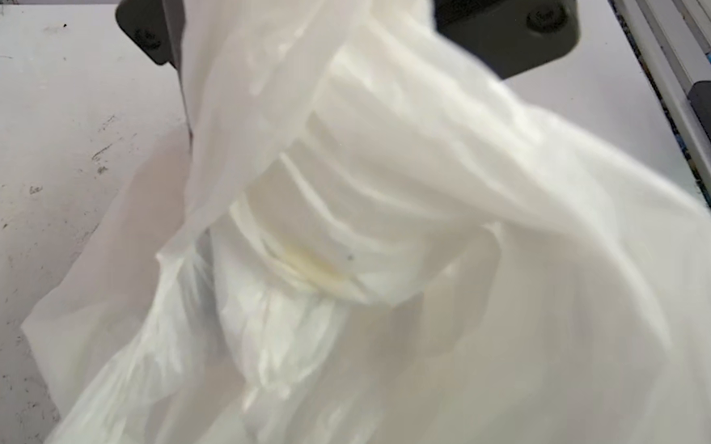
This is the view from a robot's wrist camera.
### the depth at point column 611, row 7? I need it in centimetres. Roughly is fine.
60 cm

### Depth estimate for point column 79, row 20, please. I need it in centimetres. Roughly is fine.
56 cm

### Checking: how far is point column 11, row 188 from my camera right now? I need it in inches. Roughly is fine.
16 in

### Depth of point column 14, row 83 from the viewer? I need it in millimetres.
486 mm

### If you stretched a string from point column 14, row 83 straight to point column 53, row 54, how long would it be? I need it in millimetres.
53 mm

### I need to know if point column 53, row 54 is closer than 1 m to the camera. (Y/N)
Y

